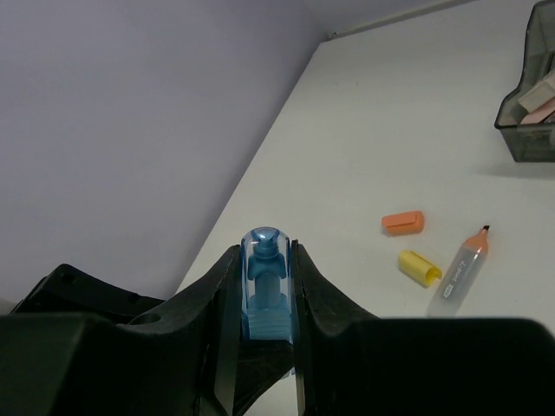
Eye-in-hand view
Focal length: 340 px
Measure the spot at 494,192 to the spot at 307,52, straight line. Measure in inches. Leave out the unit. 21.6
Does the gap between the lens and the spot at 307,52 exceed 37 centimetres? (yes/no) Yes.
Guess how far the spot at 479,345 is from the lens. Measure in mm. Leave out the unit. 32
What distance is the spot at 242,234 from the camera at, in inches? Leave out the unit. 23.6
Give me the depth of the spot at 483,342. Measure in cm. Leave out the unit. 3.2
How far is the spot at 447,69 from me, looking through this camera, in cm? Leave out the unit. 47.2
